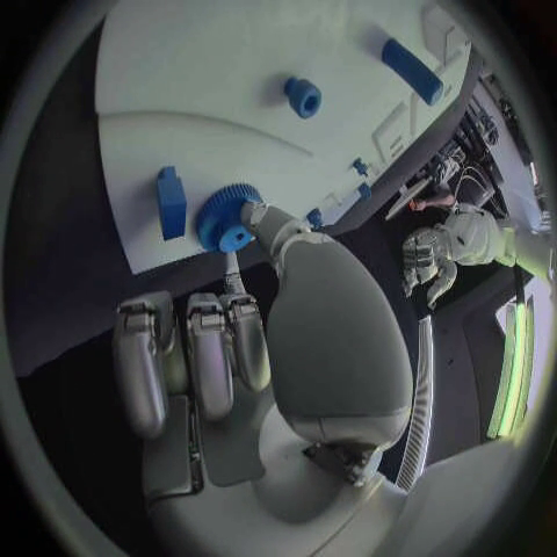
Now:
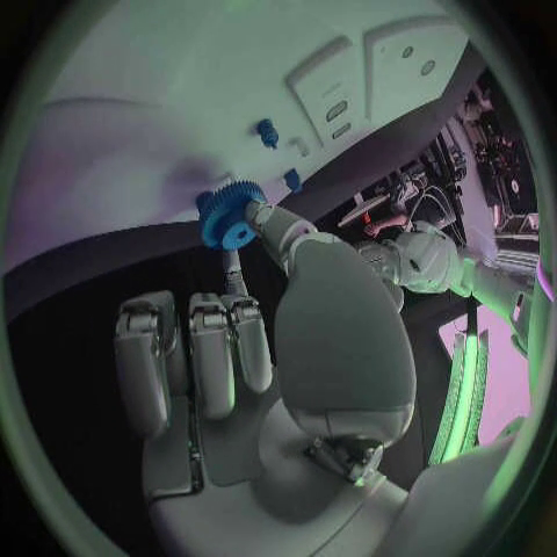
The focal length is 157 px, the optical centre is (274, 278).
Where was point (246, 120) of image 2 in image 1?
[349, 159]
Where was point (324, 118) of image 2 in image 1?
[388, 148]
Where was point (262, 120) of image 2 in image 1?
[356, 157]
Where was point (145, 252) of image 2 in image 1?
[256, 257]
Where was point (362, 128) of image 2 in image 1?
[408, 142]
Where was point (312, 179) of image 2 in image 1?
[373, 185]
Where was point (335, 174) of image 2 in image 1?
[388, 177]
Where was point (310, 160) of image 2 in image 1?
[374, 173]
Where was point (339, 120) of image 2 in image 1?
[395, 145]
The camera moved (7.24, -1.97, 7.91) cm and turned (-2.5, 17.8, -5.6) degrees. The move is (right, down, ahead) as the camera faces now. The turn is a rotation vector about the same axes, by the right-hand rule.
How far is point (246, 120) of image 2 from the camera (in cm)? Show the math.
Match in image 1: (349, 159)
Lens distortion: too large to triangulate
Estimated depth ≈ 9.5 cm
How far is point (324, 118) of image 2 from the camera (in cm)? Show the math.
Match in image 1: (388, 148)
Lens distortion: too large to triangulate
Estimated depth ≈ 11.4 cm
